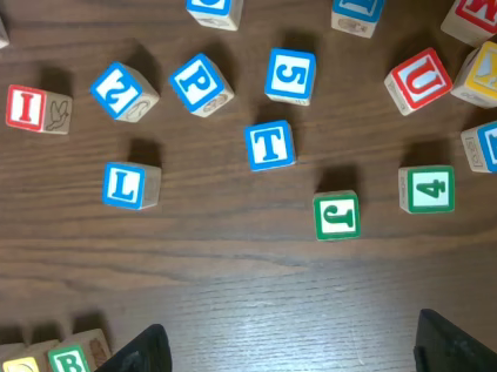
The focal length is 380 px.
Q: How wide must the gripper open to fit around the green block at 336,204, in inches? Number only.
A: 1.1
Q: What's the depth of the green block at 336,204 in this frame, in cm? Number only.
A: 25.7
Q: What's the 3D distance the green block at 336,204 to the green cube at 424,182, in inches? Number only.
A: 2.3
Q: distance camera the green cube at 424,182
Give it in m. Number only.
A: 0.250
